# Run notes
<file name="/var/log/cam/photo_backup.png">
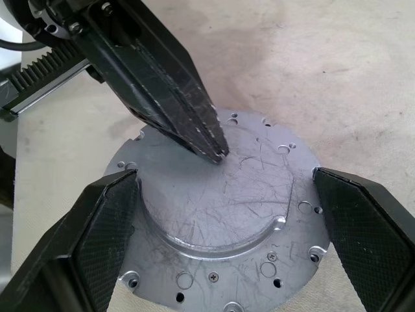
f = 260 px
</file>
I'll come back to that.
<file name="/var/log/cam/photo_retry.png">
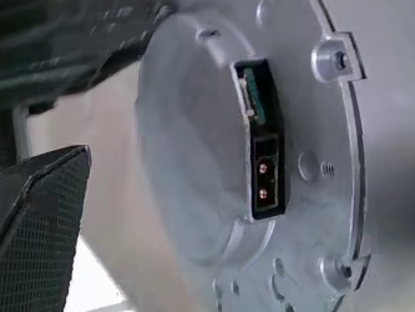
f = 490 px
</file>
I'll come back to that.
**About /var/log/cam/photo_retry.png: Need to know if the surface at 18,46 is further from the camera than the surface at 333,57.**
Yes

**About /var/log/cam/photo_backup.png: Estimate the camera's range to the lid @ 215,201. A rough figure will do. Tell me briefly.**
About 9 centimetres.

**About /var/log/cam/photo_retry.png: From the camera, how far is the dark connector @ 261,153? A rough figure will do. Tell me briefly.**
Somewhere near 9 centimetres.

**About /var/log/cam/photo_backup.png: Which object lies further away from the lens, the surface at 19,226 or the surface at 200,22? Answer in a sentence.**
The surface at 200,22 is further away.

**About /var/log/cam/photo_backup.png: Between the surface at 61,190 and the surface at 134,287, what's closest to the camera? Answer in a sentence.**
The surface at 134,287 sits closer.

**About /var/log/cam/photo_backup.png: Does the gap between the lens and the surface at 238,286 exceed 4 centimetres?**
Yes

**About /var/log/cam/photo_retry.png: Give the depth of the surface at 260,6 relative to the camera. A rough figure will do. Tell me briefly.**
9 centimetres from the camera.

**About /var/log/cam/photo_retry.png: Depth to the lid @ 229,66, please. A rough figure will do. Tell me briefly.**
Depth: 10 centimetres.

